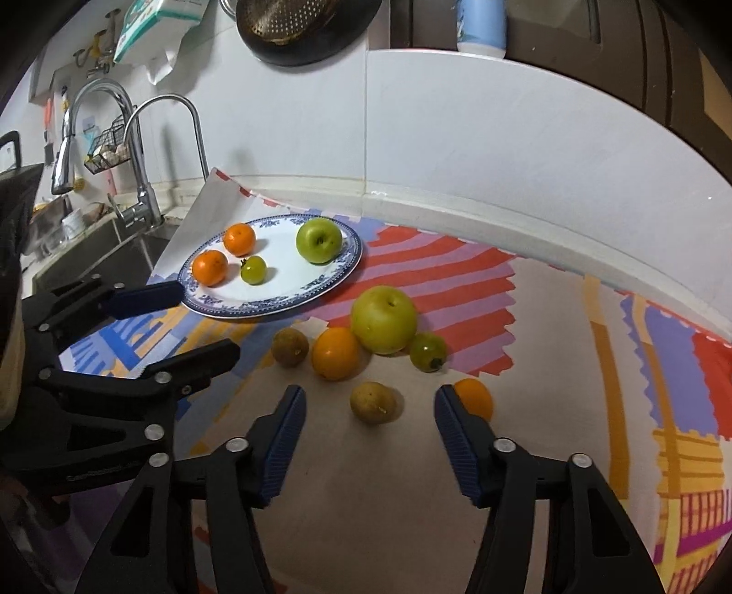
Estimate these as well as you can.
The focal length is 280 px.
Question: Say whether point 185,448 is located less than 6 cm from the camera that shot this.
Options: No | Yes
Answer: No

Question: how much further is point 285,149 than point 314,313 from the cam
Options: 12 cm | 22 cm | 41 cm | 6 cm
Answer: 12 cm

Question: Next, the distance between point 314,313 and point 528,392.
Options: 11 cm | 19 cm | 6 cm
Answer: 19 cm

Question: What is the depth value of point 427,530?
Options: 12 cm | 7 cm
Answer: 12 cm

